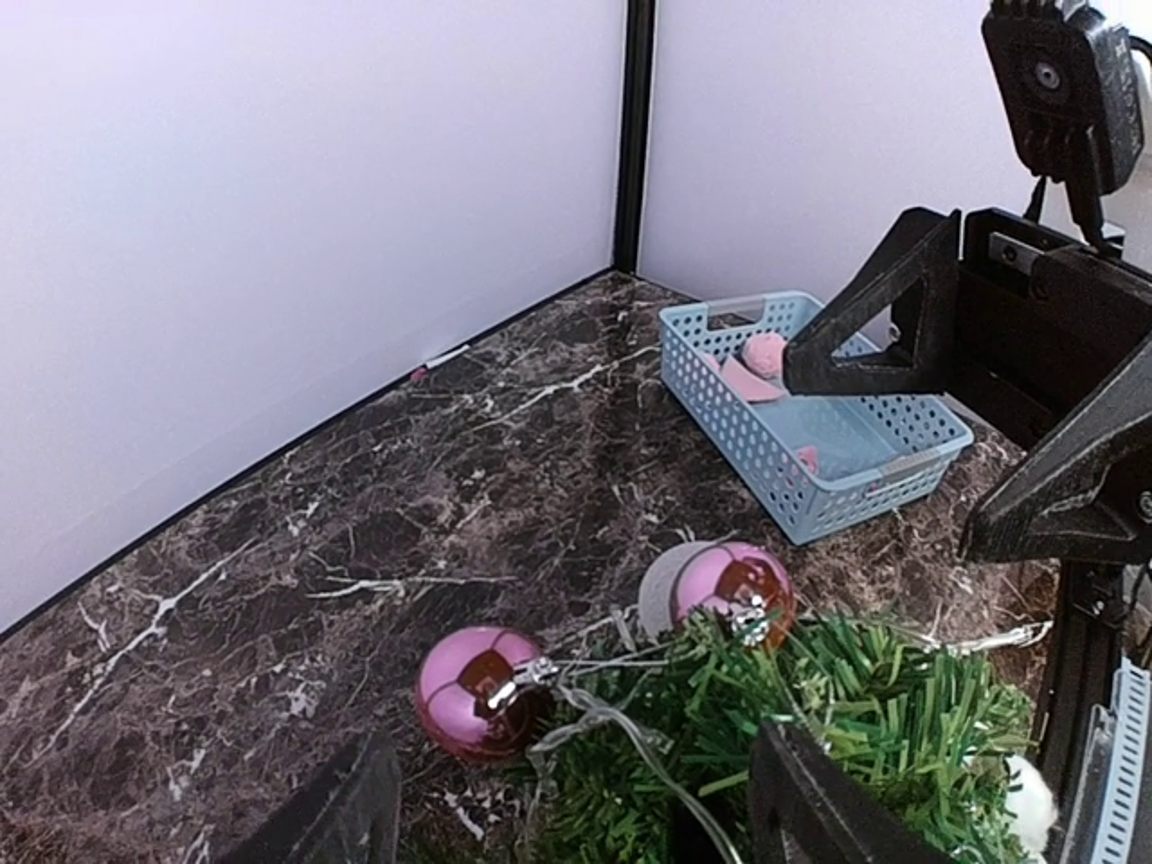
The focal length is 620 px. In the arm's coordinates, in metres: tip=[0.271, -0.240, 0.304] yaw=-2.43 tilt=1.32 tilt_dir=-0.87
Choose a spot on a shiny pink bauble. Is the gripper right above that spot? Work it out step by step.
Shiny pink bauble: at (474, 661)
Spot straight below the gripper: (568, 842)
Gap right in the picture ~ -0.030 m
Gap up in the picture ~ 0.063 m
Picture right, in the arm's axes = (cos(yaw), sin(yaw)) = (cos(-2.43), sin(-2.43)) = (-0.757, -0.653)
Picture up, in the arm's axes = (-sin(yaw), cos(yaw)) = (0.653, -0.757)
Move = gap right * picture right + gap up * picture up = -0.030 * (-0.757, -0.653) + 0.063 * (0.653, -0.757) = (0.064, -0.028) m
Goal = tip + move = (0.271, -0.240) + (0.064, -0.028) = (0.335, -0.268) m
Distance to move = sqrt(0.064**2 + (-0.028)**2) = 0.070 m
Lined up (within 0.02 m)? 0.070 >= 0.02, so no
